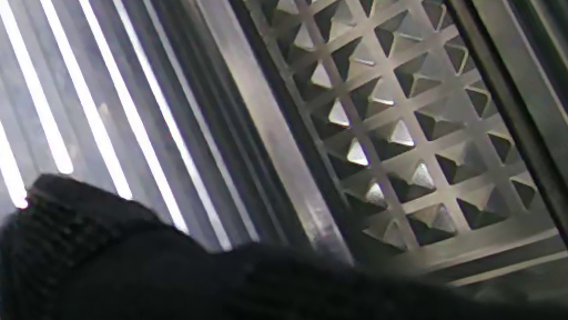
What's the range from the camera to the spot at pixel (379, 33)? That's 30.4 centimetres.
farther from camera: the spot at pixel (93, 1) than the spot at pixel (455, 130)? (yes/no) No
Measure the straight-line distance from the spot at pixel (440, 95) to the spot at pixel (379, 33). roughly 3.9 centimetres
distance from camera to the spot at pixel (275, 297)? I'd estimate 6.6 centimetres.
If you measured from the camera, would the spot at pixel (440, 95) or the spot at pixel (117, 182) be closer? The spot at pixel (117, 182) is closer to the camera.
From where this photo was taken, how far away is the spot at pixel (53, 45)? Close to 13.5 centimetres.
